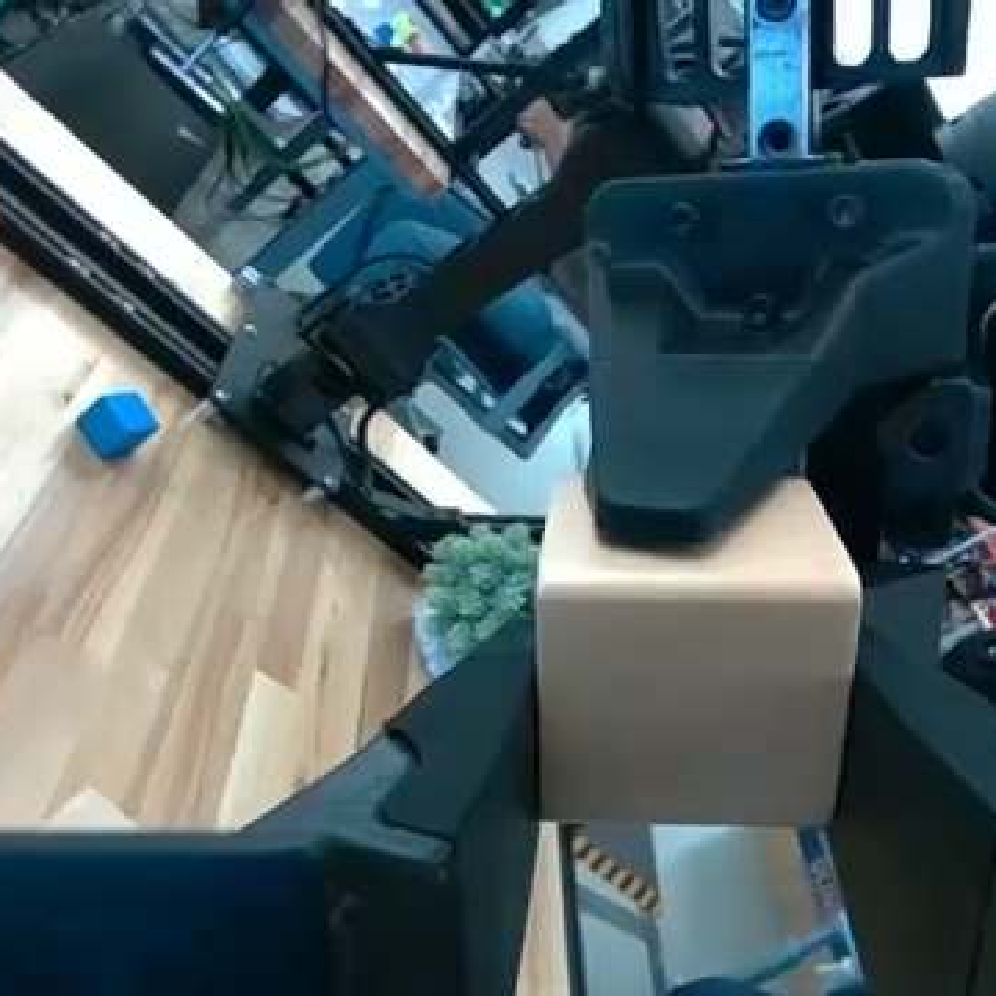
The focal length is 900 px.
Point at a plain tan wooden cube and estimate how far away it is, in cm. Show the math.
Position in the image: (695, 640)
Edges: (540, 652), (853, 652)
Apparent size = 853 - 540 = 313 px
Real size ~ 3.1 cm
Distance from the camera = focal length * real size / apparent size = 900 * 3.1 / 313 = 8.9 cm
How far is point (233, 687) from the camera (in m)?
0.558
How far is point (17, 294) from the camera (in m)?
0.587
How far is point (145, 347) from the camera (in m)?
0.661
